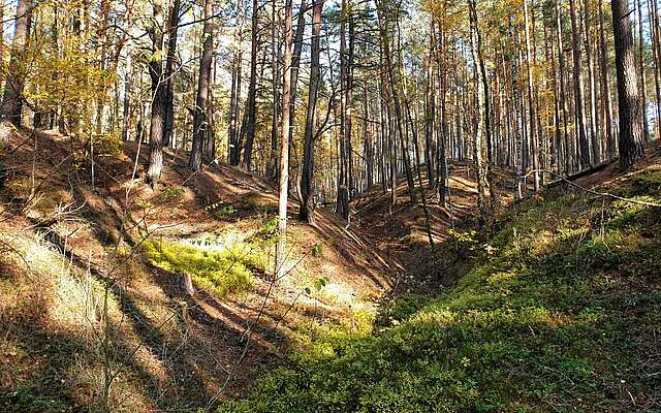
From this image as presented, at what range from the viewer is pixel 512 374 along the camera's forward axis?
5617mm

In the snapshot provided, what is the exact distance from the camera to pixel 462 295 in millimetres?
9125

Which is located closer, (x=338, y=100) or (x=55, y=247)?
(x=55, y=247)

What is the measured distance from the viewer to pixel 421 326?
24.5 feet

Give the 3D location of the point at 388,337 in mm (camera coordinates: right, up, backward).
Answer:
(1076, -2410, -7461)

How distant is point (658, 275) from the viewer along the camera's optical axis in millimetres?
6953

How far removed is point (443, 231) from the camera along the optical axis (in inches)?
750

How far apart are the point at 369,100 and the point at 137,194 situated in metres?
27.0

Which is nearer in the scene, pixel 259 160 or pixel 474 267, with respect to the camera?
pixel 474 267

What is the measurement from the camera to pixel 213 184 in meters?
14.8

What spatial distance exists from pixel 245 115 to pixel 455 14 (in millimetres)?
12125

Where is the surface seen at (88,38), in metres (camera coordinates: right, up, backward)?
(-5.87, 4.07, -9.81)

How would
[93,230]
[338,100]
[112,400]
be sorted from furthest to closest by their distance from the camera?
[338,100] > [93,230] > [112,400]

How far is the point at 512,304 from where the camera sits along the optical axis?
7516 mm

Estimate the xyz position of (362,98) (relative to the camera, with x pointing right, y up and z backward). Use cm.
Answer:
(236, 810, -3036)

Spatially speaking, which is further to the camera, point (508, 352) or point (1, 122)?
point (1, 122)

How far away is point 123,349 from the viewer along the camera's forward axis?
588 cm

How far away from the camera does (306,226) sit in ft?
42.1

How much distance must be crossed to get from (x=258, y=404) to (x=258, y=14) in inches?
787

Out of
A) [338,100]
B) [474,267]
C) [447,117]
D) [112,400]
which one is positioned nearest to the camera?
[112,400]

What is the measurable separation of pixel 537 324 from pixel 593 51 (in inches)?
983

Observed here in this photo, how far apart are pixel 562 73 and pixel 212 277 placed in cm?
1910

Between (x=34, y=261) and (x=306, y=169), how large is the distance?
25.5 feet
